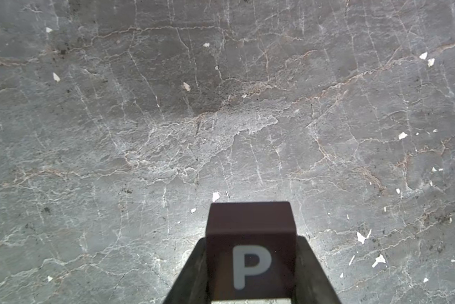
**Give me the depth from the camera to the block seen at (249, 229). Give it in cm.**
Somewhere near 7.8 centimeters.

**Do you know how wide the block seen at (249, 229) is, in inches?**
I'd put it at 1.2 inches.

